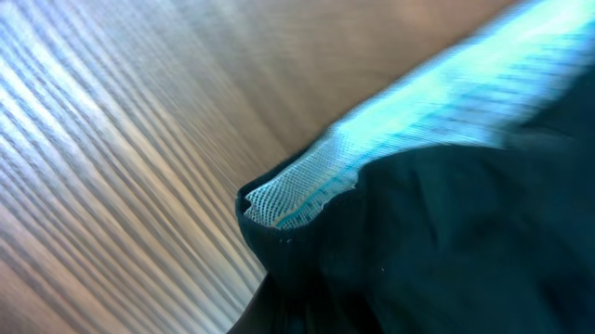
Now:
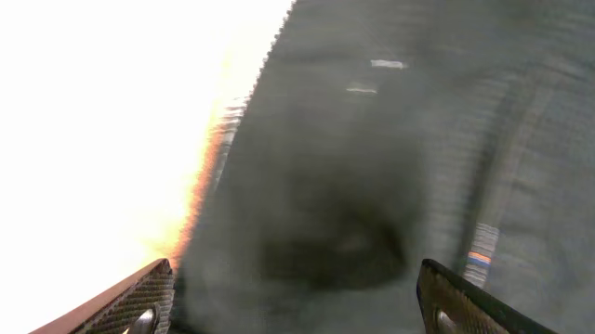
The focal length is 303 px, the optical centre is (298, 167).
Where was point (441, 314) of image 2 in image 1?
on the gripper
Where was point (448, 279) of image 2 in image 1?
on the gripper
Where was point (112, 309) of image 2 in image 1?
on the gripper
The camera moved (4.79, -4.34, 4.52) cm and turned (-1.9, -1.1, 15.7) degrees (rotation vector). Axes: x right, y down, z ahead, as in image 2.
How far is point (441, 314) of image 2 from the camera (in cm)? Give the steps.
Same point in image 1: it moves with the camera, so can't triangulate
Depth by eye ≈ 8.1 cm
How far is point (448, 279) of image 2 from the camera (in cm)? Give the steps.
Same point in image 1: it moves with the camera, so can't triangulate
Depth by eye ≈ 7.8 cm
